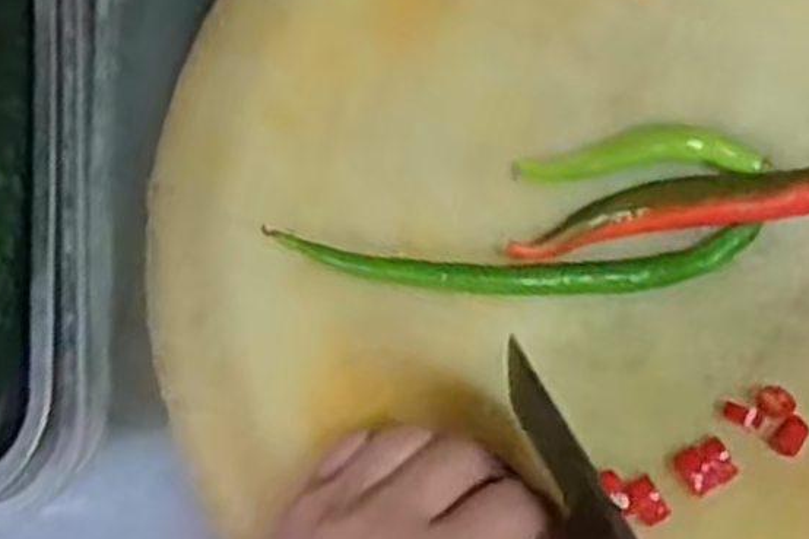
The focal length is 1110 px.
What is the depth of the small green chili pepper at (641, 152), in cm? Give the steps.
Edge pixels: (513, 166), (763, 155)
Real span ≈ 10.1 cm
Span in pixels = √((763 − 513)² + (166 − 155)²) = 250 px
Depth = focal length × real span ÷ span in pixels = 1110 × 10.1 ÷ 250 = 44.8 cm
